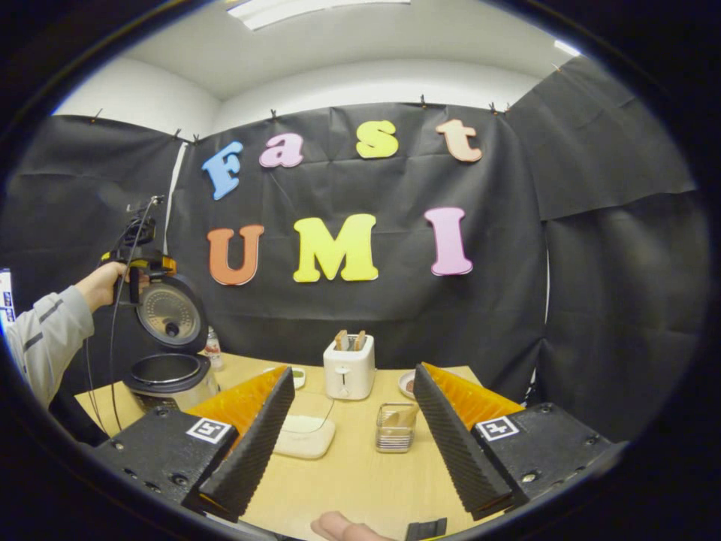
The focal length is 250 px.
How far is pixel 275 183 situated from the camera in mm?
1028

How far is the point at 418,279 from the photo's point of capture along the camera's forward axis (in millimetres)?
930

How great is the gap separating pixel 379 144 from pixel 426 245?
0.600 m

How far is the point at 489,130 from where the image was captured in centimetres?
93.7

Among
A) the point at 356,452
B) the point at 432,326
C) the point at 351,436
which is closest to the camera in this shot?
the point at 356,452

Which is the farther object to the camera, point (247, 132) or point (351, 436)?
point (247, 132)

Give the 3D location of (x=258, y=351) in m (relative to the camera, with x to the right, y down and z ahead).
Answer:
(-0.471, 0.426, 0.997)

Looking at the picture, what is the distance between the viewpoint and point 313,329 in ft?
3.201

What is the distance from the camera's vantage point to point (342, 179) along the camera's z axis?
3.349 ft

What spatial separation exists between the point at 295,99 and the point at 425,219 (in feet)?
3.722

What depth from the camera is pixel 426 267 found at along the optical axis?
3.052ft

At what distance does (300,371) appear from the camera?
769 millimetres

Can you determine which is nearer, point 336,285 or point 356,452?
point 356,452

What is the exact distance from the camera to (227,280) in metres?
1.015

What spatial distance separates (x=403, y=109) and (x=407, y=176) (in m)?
0.495

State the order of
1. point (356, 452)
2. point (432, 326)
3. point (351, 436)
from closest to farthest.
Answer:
point (356, 452) → point (351, 436) → point (432, 326)

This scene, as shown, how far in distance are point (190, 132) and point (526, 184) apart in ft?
7.301

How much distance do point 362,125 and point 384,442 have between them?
1382 mm

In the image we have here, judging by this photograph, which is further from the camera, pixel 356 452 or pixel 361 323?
pixel 361 323

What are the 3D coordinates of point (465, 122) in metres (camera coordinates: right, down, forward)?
(0.573, -0.898, 0.977)

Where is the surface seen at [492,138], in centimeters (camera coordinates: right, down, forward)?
(68.1, -76.2, 92.2)

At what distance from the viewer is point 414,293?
927 millimetres

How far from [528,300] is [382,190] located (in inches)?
32.86
